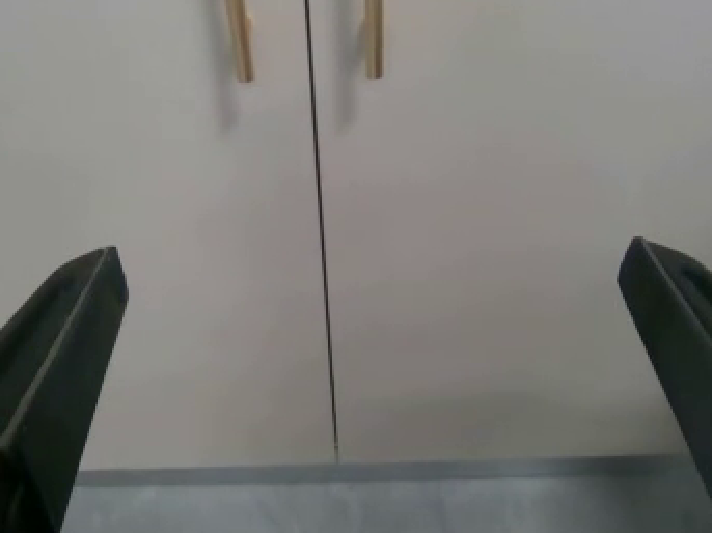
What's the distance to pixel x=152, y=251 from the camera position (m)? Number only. 0.483
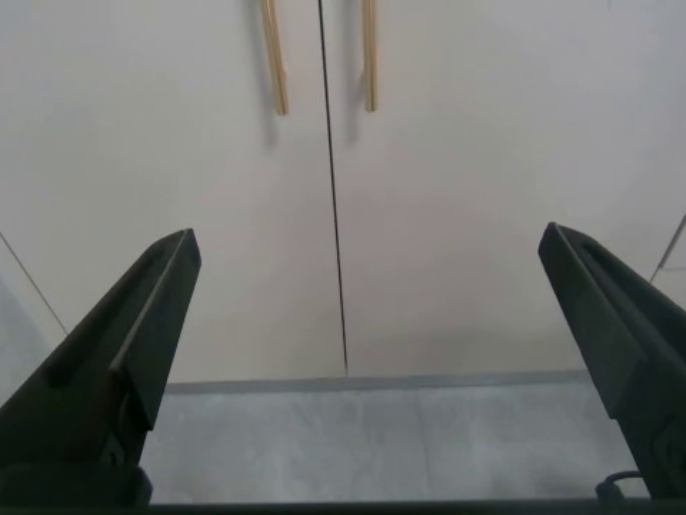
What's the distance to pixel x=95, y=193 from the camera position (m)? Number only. 0.454
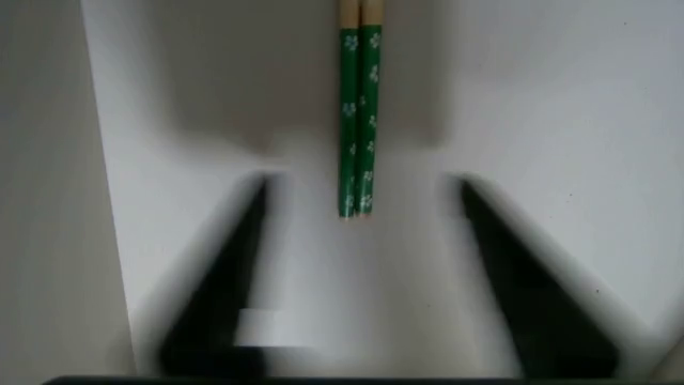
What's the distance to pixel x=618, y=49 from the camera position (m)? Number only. 0.135
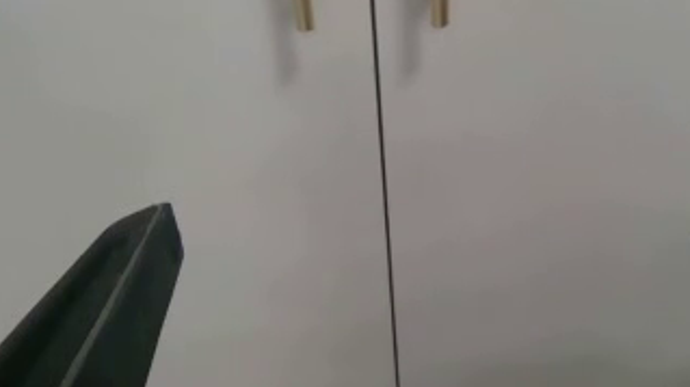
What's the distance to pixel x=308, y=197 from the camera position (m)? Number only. 0.488
